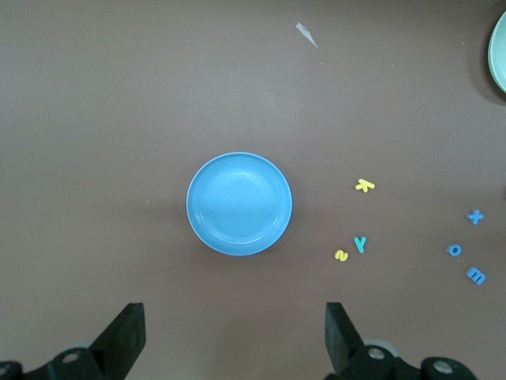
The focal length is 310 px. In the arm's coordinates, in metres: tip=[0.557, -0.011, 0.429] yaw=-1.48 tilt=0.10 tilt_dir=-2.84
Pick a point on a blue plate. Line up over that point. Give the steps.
Blue plate: pixel (239, 195)
Where the gripper would land: (245, 184)
Gap right in the picture ≈ -0.011 m
Gap up in the picture ≈ -0.023 m
Picture right, in the arm's axes = (cos(yaw), sin(yaw)) = (cos(-1.48), sin(-1.48)) = (0.091, -0.996)
Picture up, in the arm's axes = (-sin(yaw), cos(yaw)) = (0.996, 0.091)
Move = gap right * picture right + gap up * picture up = -0.011 * (0.091, -0.996) + (-0.023) * (0.996, 0.091) = (-0.024, 0.009) m
Goal = tip + move = (0.557, -0.011) + (-0.024, 0.009) = (0.533, -0.002) m
Length of the move = sqrt((-0.024)^2 + 0.009^2) = 0.026 m
Lined up before the move (within 0.02 m)? 0.026 >= 0.02, so no
